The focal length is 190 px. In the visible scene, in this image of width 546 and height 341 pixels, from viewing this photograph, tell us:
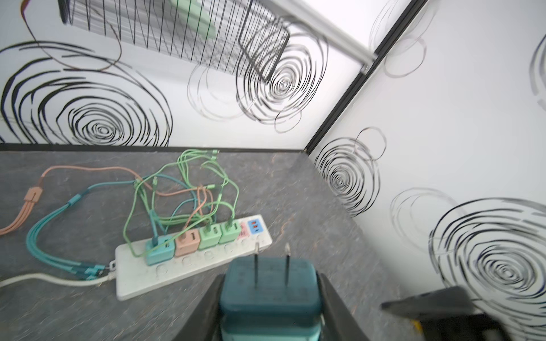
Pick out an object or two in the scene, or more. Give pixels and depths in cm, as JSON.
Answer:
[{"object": "plug", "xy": [267, 290], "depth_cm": 7.7}]

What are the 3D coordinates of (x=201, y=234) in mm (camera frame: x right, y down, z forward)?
(-130, 107, 355)

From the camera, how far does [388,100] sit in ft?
2.24

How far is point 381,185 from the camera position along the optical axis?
0.71 meters

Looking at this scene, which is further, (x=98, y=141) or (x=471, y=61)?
(x=471, y=61)

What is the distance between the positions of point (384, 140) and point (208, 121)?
0.62m

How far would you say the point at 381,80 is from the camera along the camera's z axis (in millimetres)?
697

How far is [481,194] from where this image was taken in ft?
1.69

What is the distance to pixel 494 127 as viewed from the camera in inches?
19.48

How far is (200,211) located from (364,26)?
691 mm

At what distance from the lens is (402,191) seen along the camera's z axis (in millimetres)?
662

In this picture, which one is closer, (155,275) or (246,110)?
(155,275)

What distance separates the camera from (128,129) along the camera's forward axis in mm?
491

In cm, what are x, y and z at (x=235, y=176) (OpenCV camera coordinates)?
(-11.2, 0.9, 59.4)

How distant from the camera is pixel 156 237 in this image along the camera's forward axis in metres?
0.30

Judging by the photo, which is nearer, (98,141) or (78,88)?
(78,88)

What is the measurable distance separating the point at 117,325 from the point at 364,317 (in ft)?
1.75

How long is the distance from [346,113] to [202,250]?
0.73 meters
